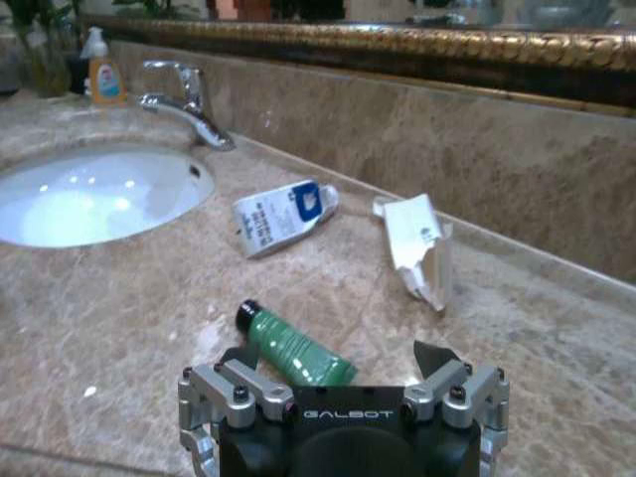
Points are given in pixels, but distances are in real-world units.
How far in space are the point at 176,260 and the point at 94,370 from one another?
12.9 centimetres

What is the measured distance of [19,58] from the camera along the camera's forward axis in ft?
3.422

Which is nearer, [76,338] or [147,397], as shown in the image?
[147,397]

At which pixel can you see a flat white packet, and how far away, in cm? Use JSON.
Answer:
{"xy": [417, 243], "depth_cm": 32.7}

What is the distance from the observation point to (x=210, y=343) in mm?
272

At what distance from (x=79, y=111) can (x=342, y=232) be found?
908 millimetres

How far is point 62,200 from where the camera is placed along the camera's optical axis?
0.572 m

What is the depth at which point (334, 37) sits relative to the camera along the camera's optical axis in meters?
0.505

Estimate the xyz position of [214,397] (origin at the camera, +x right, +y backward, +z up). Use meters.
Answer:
(-0.043, -0.129, -0.046)

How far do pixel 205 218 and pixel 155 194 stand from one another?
243 mm

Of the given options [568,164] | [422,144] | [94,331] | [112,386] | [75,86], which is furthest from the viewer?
[75,86]

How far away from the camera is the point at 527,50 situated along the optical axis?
342 millimetres

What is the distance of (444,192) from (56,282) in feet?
1.522

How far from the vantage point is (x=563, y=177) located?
349mm

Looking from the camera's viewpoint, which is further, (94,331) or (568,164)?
(568,164)

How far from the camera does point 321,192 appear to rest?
42.3 centimetres

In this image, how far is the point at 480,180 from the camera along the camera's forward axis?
16.12 inches

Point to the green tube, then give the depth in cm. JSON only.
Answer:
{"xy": [294, 348], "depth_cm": 24.5}

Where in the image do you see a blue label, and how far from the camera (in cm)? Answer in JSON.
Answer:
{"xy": [309, 201], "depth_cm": 41.2}

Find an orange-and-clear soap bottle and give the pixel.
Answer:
(103, 75)

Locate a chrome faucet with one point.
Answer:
[184,99]

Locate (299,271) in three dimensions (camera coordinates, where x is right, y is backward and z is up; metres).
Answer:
(-0.022, -0.352, -0.022)
